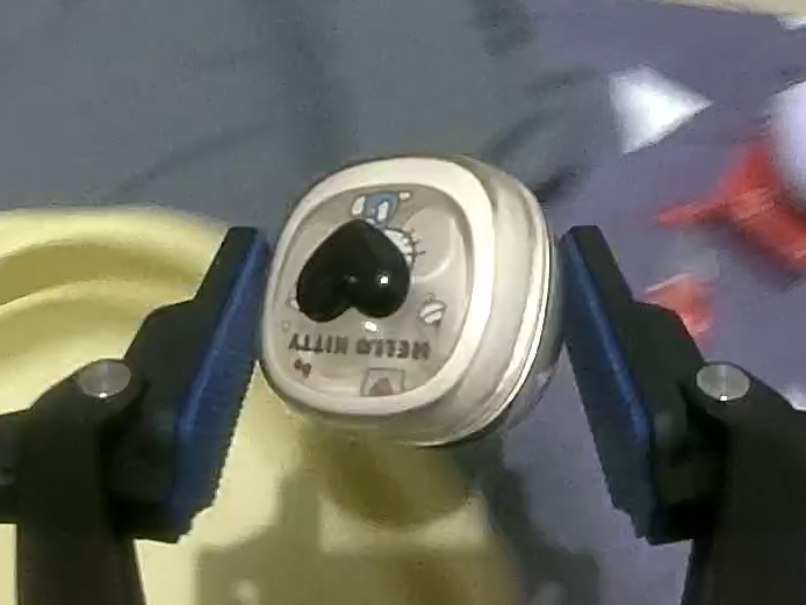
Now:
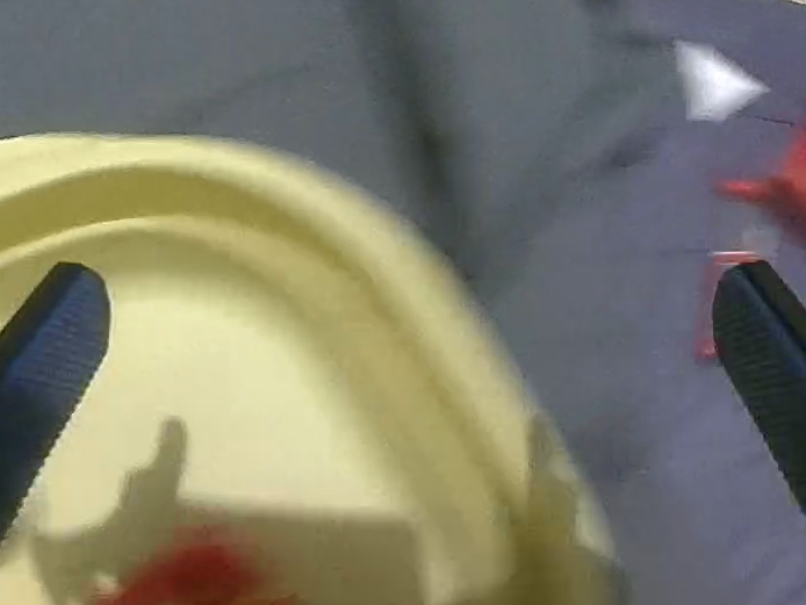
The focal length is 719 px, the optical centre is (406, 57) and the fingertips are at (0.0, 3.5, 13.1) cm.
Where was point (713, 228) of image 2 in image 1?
[647, 260]
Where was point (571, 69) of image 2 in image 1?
[481, 113]
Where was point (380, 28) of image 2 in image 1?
[301, 91]
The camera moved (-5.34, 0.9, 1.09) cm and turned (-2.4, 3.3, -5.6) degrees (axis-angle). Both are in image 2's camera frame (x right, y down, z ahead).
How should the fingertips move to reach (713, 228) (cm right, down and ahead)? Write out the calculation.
In image 1: (647, 260)
Lens distortion: too large to triangulate
Depth ≈ 27.8 cm
Right of the camera ≈ 13.0 cm
Down from the camera ≈ 7.2 cm
Offset = (right, down, depth) - fingertips = (13.0, 7.2, 27.8) - (0.0, 3.5, 13.1) = (13.0, 3.7, 14.7) cm
Would closing now pinch that exact spot? no
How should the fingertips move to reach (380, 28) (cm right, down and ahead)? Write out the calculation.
In image 1: (301, 91)
Lens distortion: small
Corrected for the turn = (301, 91) rotated by (2.4, -3.3, 5.6) degrees = (257, 49)
Parallax in x = 257 - 380 = -123 px
Pixels from centre = 257 - 406 = -149 px
Depth = (focal length · move right - pixels from centre · move ahead) / parallax = (719 · (-5.34) - (-149) · 1.09) / (-123) = (-3839.46 - (-162.41)) / (-123) = -3677.05 / (-123) = 29.9 cm
Right of the camera = (x - centre x) · depth / focal length = (380 - 406) · 29.9 / 719 = -1.1 cm
Down from the camera = (y - centre y) · depth / focal length = (28 - 57) · 29.9 / 719 = -1.2 cm
Offset = (right, down, depth) - fingertips = (-1.1, -1.2, 29.9) - (0.0, 3.5, 13.1) = (-1.1, -4.7, 16.8) cm
Would closing now pinch that exact spot? no
